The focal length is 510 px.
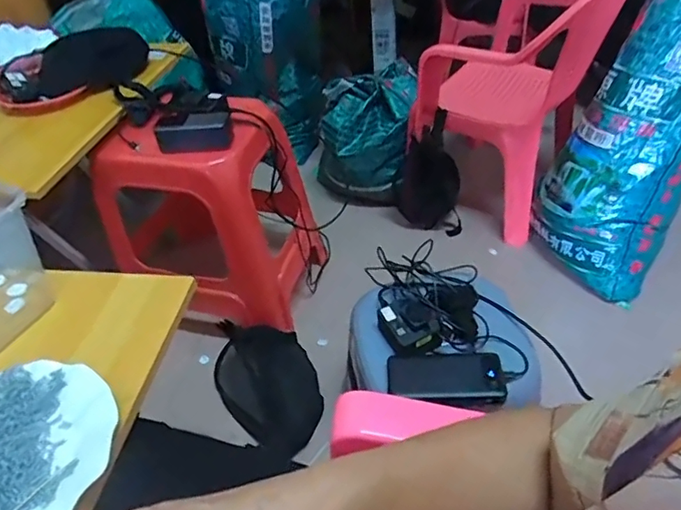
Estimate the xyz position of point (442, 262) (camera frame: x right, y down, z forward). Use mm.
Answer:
(266, 19, 1343)

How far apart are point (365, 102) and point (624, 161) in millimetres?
579

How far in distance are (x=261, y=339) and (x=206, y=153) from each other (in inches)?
15.94

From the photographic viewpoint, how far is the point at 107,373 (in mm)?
532

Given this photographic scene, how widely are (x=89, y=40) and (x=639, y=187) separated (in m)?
1.103

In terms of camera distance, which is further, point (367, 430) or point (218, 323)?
point (218, 323)

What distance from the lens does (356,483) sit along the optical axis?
26.5 centimetres

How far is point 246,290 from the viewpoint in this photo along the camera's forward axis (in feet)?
3.375

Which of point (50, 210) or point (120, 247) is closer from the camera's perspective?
point (120, 247)

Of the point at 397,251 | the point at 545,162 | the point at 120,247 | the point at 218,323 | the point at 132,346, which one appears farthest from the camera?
the point at 545,162

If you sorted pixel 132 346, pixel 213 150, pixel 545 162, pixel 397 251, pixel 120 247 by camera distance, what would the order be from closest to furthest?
1. pixel 132 346
2. pixel 213 150
3. pixel 120 247
4. pixel 397 251
5. pixel 545 162

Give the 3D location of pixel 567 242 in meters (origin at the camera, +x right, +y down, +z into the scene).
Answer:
(0.506, -0.029, 1.141)

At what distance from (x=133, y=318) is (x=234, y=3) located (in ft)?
3.138

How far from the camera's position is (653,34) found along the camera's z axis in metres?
0.893

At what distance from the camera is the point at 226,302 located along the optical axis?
103.0 cm

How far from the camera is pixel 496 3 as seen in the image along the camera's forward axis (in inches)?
53.91

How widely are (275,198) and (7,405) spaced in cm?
72.3

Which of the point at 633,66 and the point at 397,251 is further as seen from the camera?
the point at 397,251

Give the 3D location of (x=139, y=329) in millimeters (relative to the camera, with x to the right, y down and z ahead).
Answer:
(-226, 84, 576)

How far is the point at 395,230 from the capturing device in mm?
1329

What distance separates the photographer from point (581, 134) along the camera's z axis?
1043 mm

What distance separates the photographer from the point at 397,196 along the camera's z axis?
1.348 m

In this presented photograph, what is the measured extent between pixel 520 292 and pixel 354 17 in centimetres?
82.8
